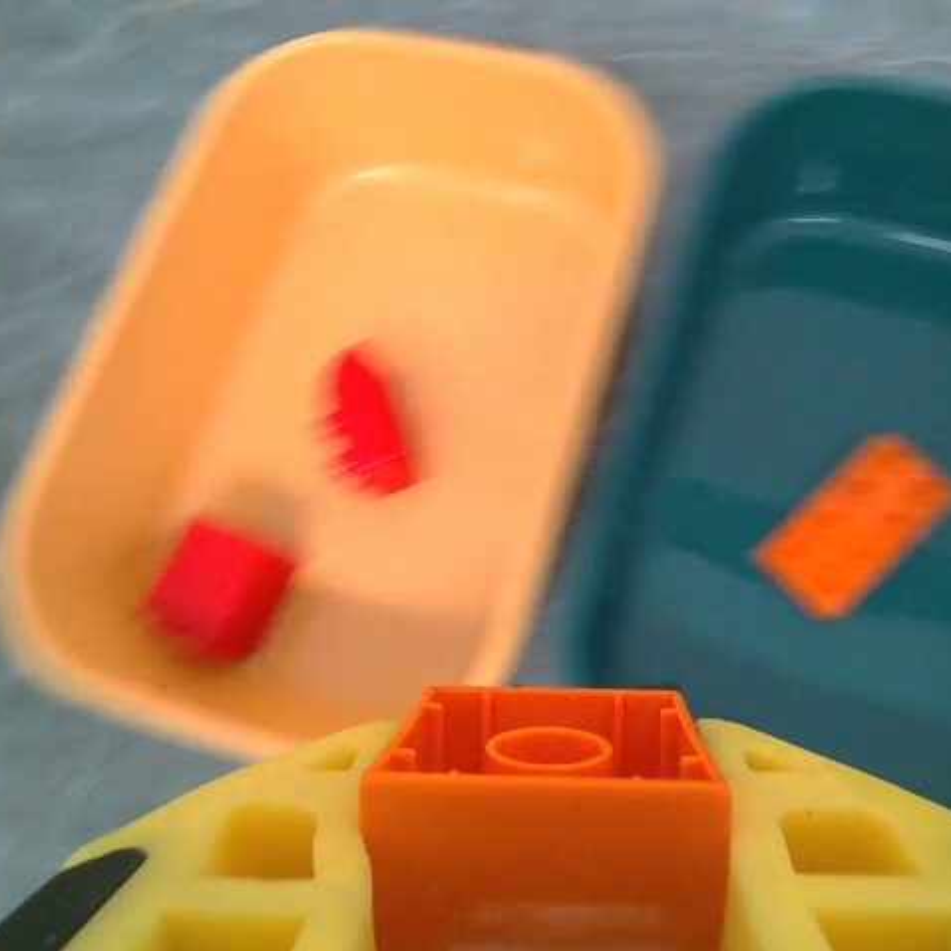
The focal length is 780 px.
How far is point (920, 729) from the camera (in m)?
0.254
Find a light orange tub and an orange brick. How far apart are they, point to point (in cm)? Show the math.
Light orange tub: pixel (410, 50), depth ≈ 28.1 cm
Orange brick: pixel (548, 798), depth ≈ 6.0 cm
Difference across the image ≈ 18.6 cm
Depth difference = 28.1 - 6.0 = 22.1 cm
Total distance = √(difference across the image² + depth difference²) = √(18.6² + 22.1²) = 28.9 cm
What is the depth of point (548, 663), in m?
0.273
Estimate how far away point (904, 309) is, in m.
0.299
